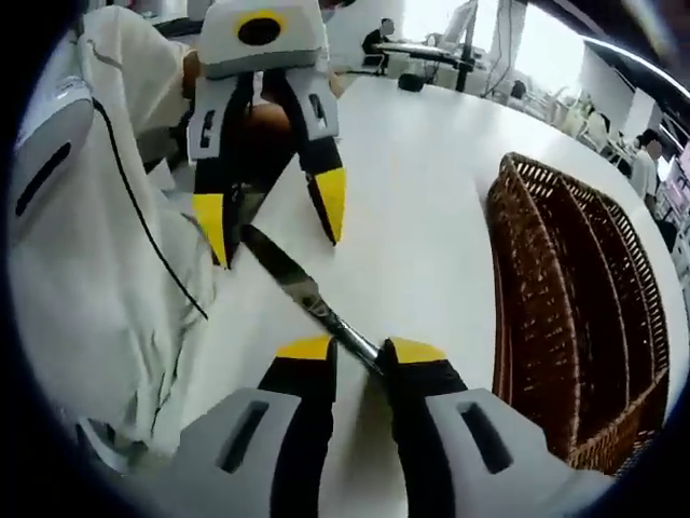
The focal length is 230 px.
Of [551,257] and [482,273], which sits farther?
[482,273]

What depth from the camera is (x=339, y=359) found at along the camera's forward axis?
0.383 ft

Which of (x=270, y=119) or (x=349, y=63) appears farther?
(x=349, y=63)

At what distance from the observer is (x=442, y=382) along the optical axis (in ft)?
0.205

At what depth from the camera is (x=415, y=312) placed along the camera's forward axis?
136mm

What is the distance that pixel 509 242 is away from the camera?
0.154 metres

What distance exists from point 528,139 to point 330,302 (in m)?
0.505

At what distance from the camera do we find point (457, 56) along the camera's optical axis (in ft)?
1.646

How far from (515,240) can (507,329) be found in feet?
0.222

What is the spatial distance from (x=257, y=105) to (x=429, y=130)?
507mm

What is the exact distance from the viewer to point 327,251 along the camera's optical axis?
163mm

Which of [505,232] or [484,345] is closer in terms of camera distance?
[484,345]

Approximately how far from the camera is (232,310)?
131 millimetres

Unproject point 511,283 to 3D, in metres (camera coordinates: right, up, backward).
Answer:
(0.114, -0.031, -0.139)

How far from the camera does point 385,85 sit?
0.484 m

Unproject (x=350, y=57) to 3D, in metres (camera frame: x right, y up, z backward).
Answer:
(-0.088, 2.700, -2.591)

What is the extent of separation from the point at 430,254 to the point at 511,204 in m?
0.084

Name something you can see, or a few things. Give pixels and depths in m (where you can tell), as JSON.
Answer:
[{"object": "knife", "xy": [291, 278], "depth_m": 0.148}, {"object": "wicker tray", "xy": [571, 324]}, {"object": "black cable", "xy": [160, 254]}]
